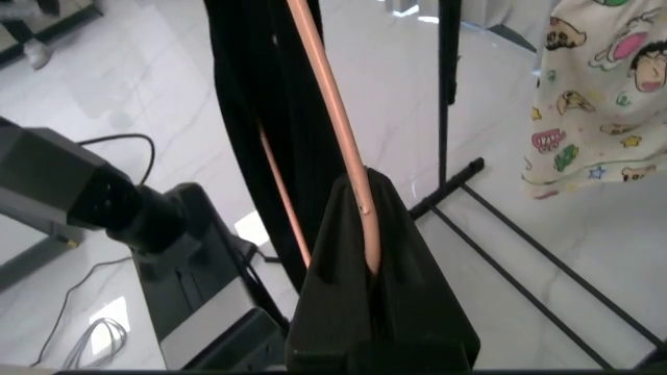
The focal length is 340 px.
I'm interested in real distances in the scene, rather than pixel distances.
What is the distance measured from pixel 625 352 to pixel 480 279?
14.80 inches

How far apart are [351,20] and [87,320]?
1.981 metres

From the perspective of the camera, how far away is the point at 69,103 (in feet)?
7.740

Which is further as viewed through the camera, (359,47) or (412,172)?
(359,47)

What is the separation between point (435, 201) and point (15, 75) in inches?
147.08

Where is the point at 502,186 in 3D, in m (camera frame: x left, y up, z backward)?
(-0.610, 0.000, -1.189)

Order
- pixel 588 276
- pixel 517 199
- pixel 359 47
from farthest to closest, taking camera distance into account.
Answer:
1. pixel 359 47
2. pixel 517 199
3. pixel 588 276

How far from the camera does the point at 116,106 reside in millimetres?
2163

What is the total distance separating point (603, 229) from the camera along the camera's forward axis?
3.360 ft

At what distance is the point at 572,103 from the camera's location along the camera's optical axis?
1.461 feet

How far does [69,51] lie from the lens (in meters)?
2.848

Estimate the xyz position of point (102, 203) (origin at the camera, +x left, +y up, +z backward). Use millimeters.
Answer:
(264, -19, -385)

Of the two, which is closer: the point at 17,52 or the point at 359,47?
the point at 359,47

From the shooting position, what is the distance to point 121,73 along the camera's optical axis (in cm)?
237.3

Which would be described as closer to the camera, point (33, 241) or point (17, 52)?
point (33, 241)

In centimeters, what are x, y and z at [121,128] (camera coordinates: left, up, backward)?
(126.6, 35.3, -201.3)

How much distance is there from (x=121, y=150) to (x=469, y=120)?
1841mm

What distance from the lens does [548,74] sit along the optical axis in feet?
1.331

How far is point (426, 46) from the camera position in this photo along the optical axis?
1670mm

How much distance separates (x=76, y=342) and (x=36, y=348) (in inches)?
8.51

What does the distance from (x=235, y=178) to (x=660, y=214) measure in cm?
153.7

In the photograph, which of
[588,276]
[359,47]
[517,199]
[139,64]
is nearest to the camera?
[588,276]

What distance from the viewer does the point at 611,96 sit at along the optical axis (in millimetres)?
415
